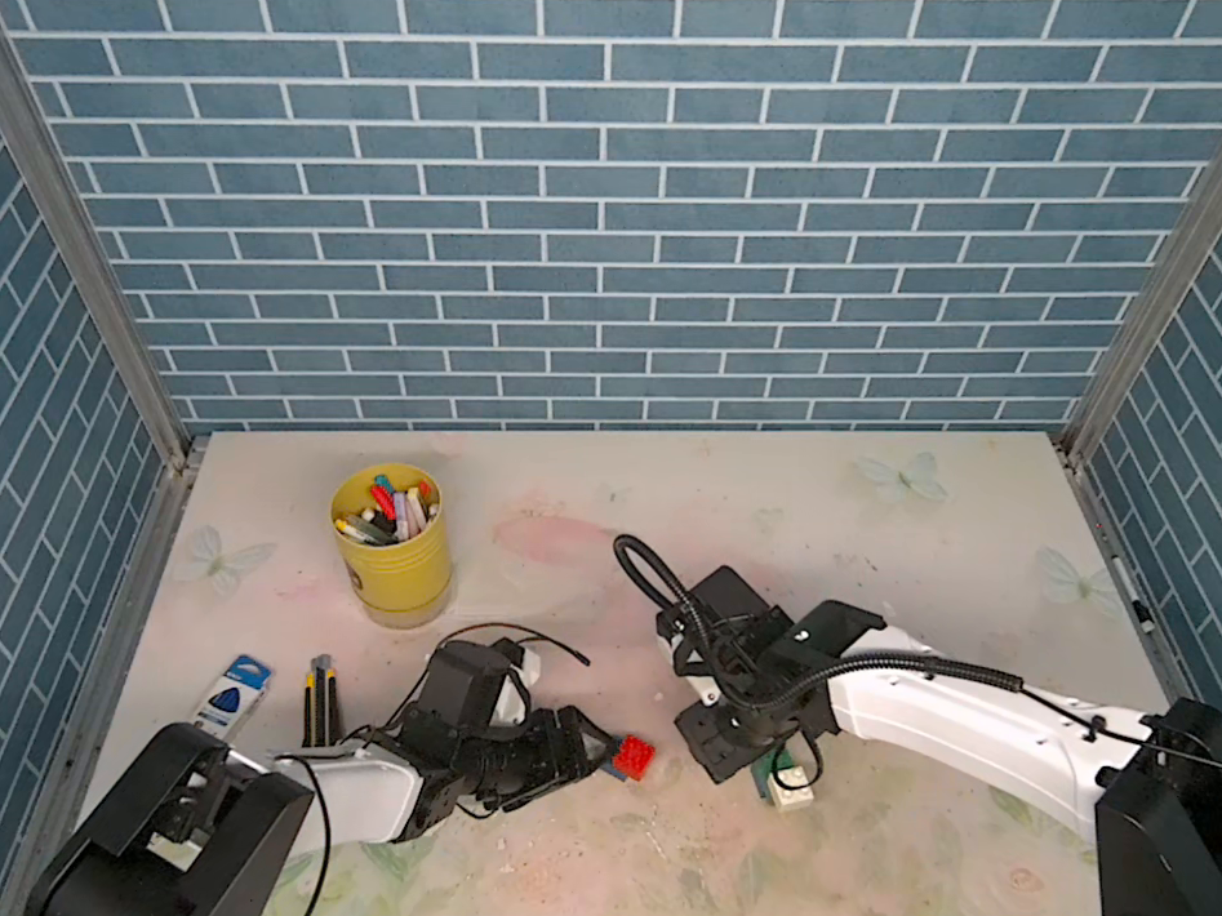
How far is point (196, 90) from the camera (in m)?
0.918
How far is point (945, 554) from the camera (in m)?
1.133
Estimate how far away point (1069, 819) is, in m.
0.508
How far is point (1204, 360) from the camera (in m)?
1.037
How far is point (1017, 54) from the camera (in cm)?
89.3
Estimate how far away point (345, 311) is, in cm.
111.4
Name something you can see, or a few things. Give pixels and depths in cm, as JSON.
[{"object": "yellow pen cup", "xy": [391, 523], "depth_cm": 101.0}]
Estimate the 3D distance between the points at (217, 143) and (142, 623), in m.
0.525
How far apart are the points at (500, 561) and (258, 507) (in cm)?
31.9
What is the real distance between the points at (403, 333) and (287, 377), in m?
0.170
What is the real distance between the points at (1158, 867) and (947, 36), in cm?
74.9
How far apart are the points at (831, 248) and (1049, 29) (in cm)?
27.9
